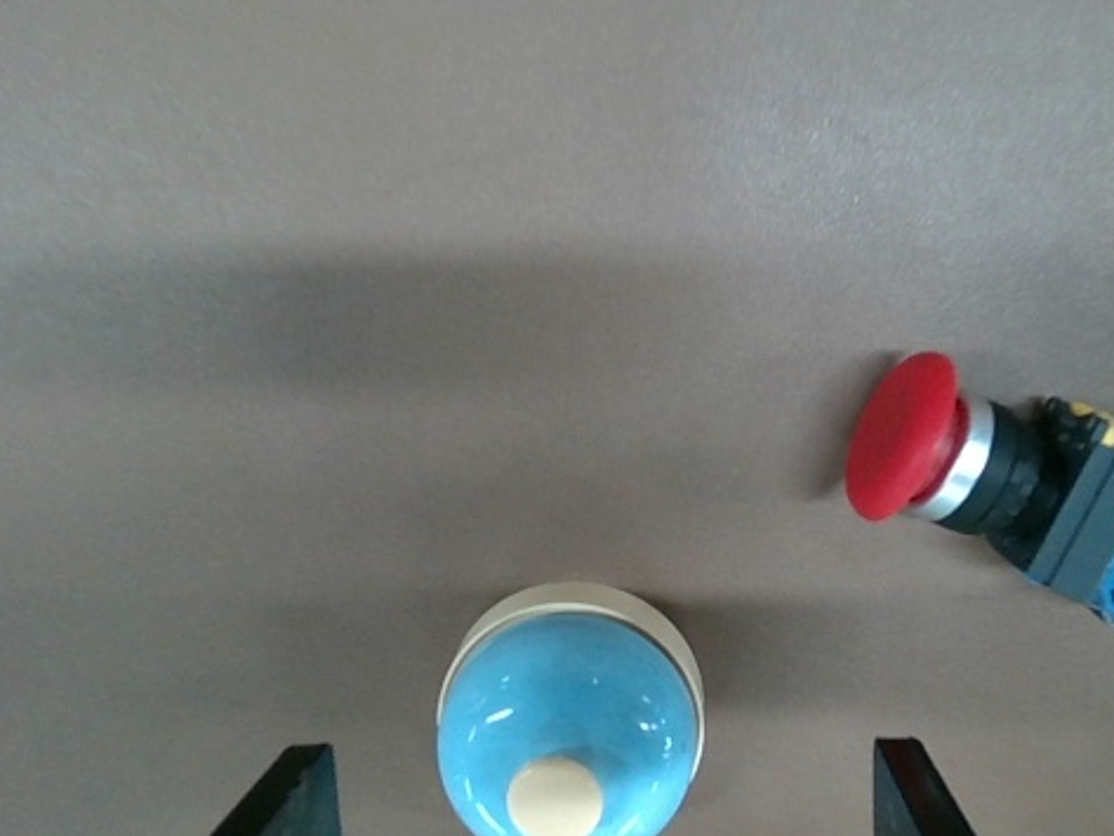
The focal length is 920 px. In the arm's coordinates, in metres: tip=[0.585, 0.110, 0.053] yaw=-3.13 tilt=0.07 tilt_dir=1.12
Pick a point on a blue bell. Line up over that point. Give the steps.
Blue bell: at (568, 726)
Spot straight below the gripper: (616, 682)
Offset right in the image ≈ -0.010 m
Offset up in the image ≈ -0.007 m
Image right, in the arm's axes = (cos(yaw), sin(yaw)) = (cos(-3.13), sin(-3.13)) = (-1.000, -0.012)
Image up, in the arm's axes = (-sin(yaw), cos(yaw)) = (0.012, -1.000)
Move = offset right × image right + offset up × image up = -0.010 × (-1.000, -0.012) + (-0.007) × (0.012, -1.000) = (0.010, 0.007) m
Goal = tip + move = (0.585, 0.110) + (0.010, 0.007) = (0.595, 0.117) m
Distance to move = √(0.010² + 0.007²) = 0.012 m
Lined up before the move (within 0.02 m)? 0.012 < 0.02, so yes
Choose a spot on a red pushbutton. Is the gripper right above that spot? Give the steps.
Red pushbutton: at (1035, 495)
Spot straight below the gripper: (616, 682)
Offset right in the image ≈ 0.087 m
Offset up in the image ≈ 0.039 m
Image right, in the arm's axes = (cos(yaw), sin(yaw)) = (cos(-3.13), sin(-3.13)) = (-1.000, -0.012)
Image up, in the arm's axes = (-sin(yaw), cos(yaw)) = (0.012, -1.000)
Move = offset right × image right + offset up × image up = 0.087 × (-1.000, -0.012) + 0.039 × (0.012, -1.000) = (-0.087, -0.040) m
Goal = tip + move = (0.585, 0.110) + (-0.087, -0.040) = (0.498, 0.070) m
Distance to move = √((-0.087)² + (-0.040)²) = 0.096 m
Lined up (within 0.02 m)? 0.096 ≥ 0.02, so no
